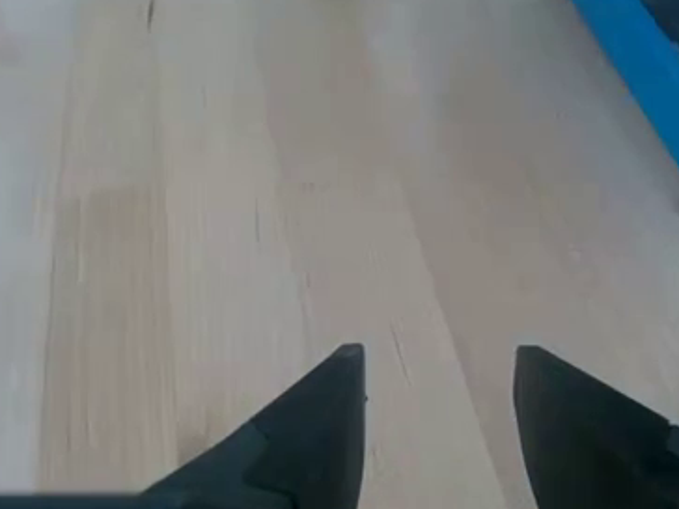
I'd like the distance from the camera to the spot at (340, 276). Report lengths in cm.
22.8cm
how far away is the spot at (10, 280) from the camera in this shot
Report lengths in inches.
10.1in
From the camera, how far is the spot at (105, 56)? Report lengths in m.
0.333m
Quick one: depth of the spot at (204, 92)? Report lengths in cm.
30.3cm
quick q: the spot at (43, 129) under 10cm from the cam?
No
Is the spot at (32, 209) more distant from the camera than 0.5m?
No
